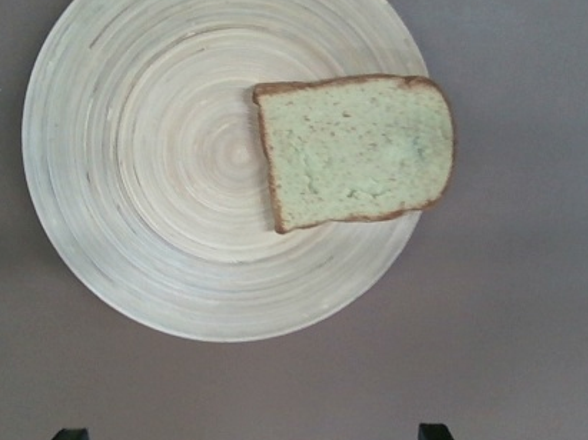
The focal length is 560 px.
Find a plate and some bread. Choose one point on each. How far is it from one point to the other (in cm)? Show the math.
Plate: at (146, 152), depth ≈ 41.9 cm
Bread: at (355, 152), depth ≈ 42.1 cm
Difference in the image plane ≈ 15.8 cm
Depth difference = 42.1 - 41.9 = 0.2 cm
Total distance = √(difference in the image plane² + depth difference²) = √(15.8² + 0.2²) = 15.8 cm
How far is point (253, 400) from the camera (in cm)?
52.4
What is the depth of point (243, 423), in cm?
53.0
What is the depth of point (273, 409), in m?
0.532
